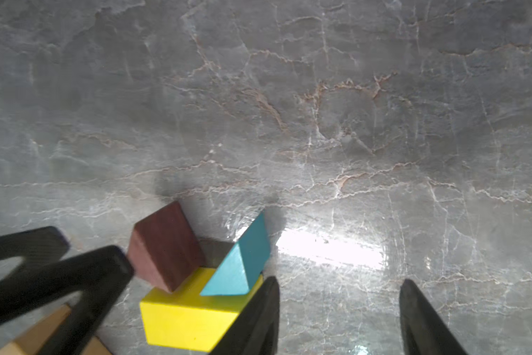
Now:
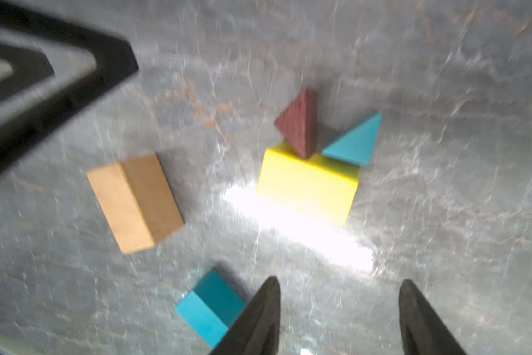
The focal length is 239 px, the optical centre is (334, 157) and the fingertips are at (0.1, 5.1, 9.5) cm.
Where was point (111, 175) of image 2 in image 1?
out of view
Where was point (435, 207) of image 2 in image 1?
[353, 292]
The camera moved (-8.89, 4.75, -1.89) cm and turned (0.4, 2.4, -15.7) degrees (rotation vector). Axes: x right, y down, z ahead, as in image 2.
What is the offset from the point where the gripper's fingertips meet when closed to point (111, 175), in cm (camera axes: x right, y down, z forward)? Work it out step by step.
Same point in image 1: out of view, so can't triangulate
Depth by eye ≈ 16.2 cm
Right of the camera ≈ -15.3 cm
Down from the camera ≈ 1.1 cm
Offset = (right, down, depth) − fingertips = (-15.3, 1.1, 16.2) − (0.1, 5.1, 9.5) = (-15.4, -4.0, 6.7) cm
Is that point where the fingertips would close? no
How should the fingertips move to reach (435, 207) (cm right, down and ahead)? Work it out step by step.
Same point in image 1: (353, 292)
Lens distortion: small
With the camera's turn undone = (353, 292) rotated by (-0.4, -2.4, 15.7) degrees = (306, 293)
Shift in x = 306 − 435 = -129 px
Pixels from centre = 306 − 334 = -28 px
Depth = (focal length × move right − pixels from centre × move ahead) / shift = (239 × (-8.89) − (-28) × (-1.89)) / (-129) = (-2124.71 − 52.92) / (-129) = -2177.63 / (-129) = 16.9 cm
Right of the camera ≈ 7.1 cm
Down from the camera ≈ 3.2 cm
Offset = (right, down, depth) − fingertips = (7.1, 3.2, 16.9) − (0.1, 5.1, 9.5) = (7.0, -1.9, 7.4) cm
Is that point where the fingertips would close? no
